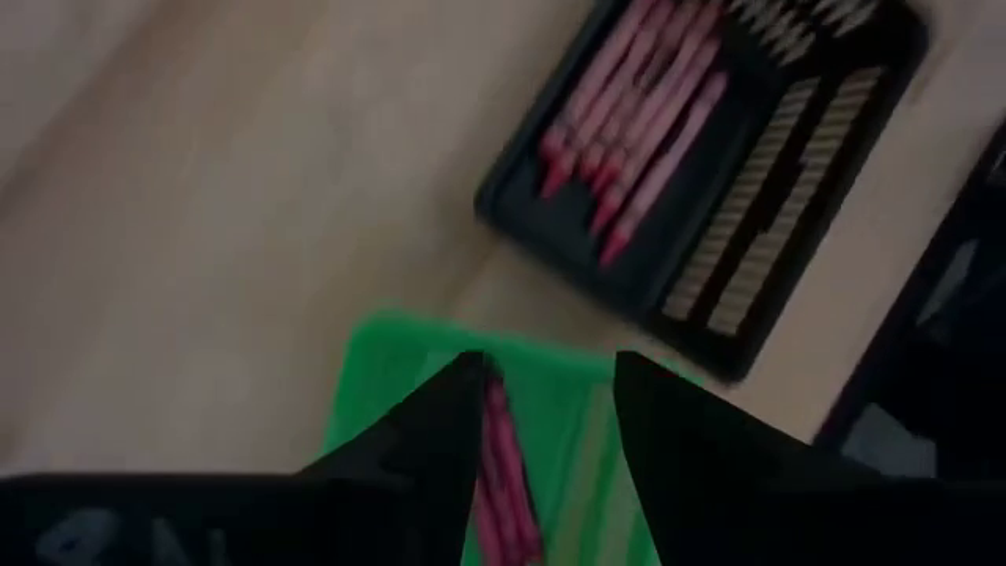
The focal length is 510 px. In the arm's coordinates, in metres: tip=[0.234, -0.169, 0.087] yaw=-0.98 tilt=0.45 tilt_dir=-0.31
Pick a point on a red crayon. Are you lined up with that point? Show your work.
Red crayon: pixel (510, 470)
Spot straight below the gripper: (496, 346)
Gap right in the image ≈ 0.021 m
Gap up in the image ≈ -0.060 m
Image right, in the arm's axes = (cos(yaw), sin(yaw)) = (cos(-0.98), sin(-0.98)) = (0.557, -0.830)
Image up, in the arm's axes = (-sin(yaw), cos(yaw)) = (0.830, 0.557)
Move = gap right × image right + gap up × image up = 0.021 × (0.557, -0.830) + (-0.060) × (0.830, 0.557) = (-0.038, -0.051) m
Target = tip + move = (0.234, -0.169) + (-0.038, -0.051) = (0.196, -0.220) m
Distance to move = √((-0.038)² + (-0.051)²) = 0.064 m
Lined up (within 0.02 m)? 0.064 ≥ 0.02, so no
